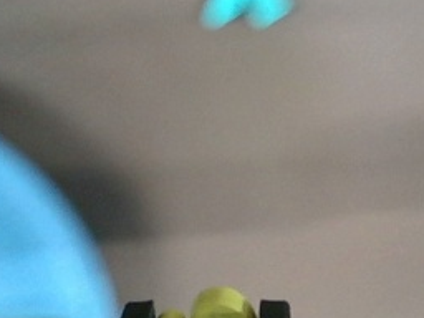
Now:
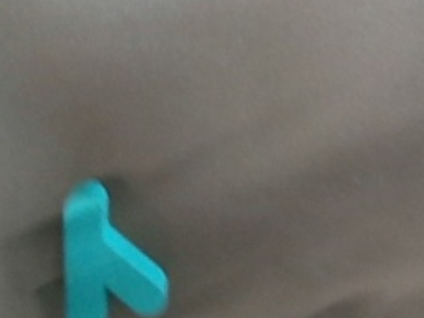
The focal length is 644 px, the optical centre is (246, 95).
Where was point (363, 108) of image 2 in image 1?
out of view
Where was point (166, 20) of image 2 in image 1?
out of view
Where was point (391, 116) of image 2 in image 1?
out of view
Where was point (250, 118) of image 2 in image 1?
out of view
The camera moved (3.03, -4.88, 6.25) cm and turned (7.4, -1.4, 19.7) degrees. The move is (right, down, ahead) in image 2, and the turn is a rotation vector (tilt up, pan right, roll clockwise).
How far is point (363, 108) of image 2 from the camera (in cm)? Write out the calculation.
Match in image 1: out of view, so can't triangulate
Depth ≈ 15.2 cm
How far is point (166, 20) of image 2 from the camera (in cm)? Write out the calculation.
Match in image 1: out of view, so can't triangulate
Depth ≈ 14.4 cm
